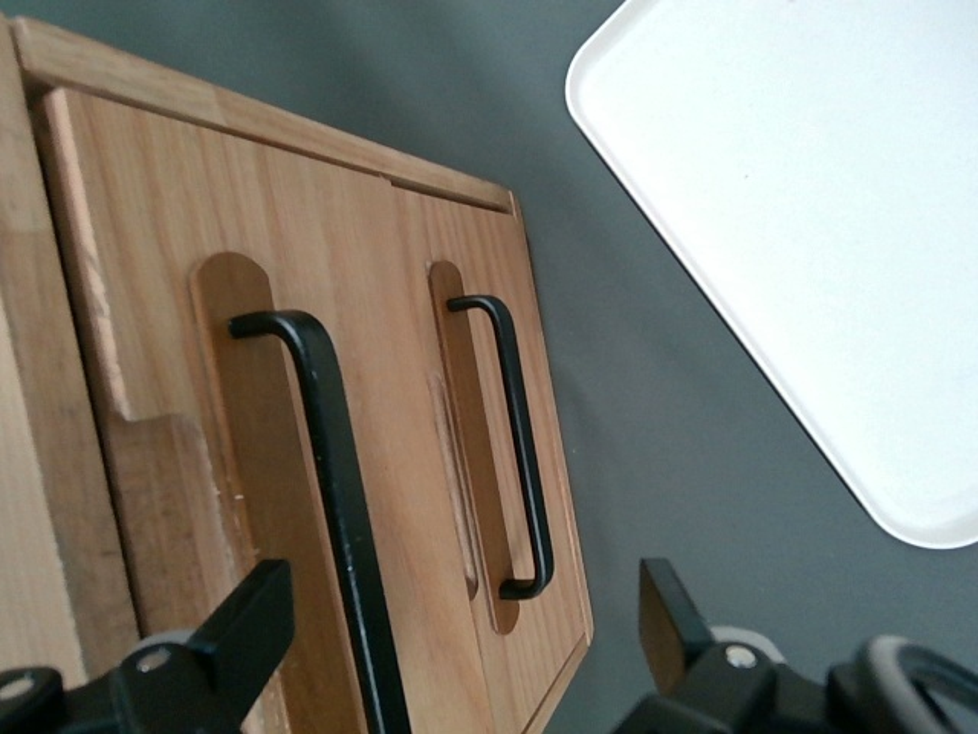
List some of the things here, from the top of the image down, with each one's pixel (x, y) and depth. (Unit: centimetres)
1. white tray: [812, 167], 34.6 cm
2. wooden cabinet: [158, 454], 16.8 cm

